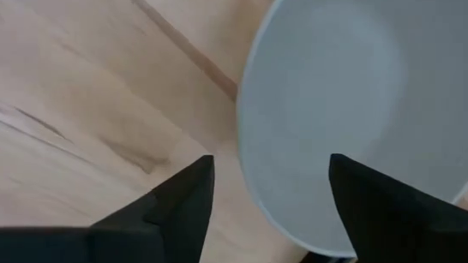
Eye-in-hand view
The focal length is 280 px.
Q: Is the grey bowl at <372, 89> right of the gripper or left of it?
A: right
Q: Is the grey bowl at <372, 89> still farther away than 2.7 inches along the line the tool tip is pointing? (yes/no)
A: yes
